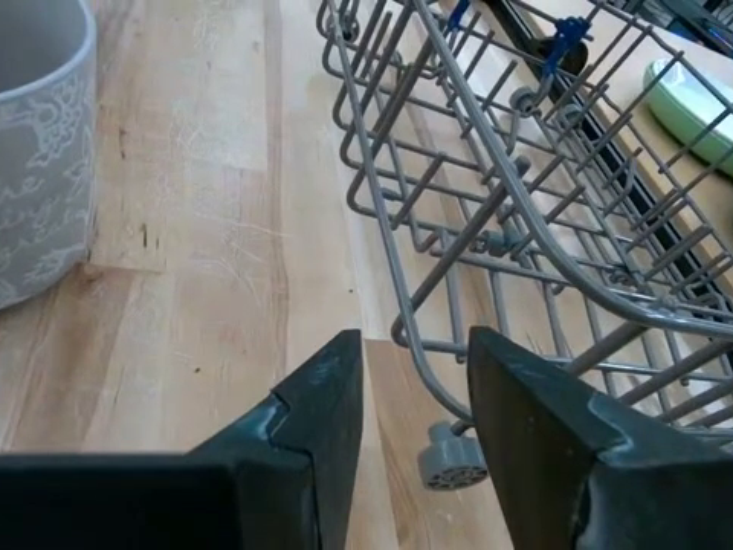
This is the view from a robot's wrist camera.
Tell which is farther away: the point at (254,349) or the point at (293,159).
point at (293,159)
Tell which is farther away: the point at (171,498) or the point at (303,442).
point at (303,442)
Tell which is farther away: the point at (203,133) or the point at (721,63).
point at (721,63)
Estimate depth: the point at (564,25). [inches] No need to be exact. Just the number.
16
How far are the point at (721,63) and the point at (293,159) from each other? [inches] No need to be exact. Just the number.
45
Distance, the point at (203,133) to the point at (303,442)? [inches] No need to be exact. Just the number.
11
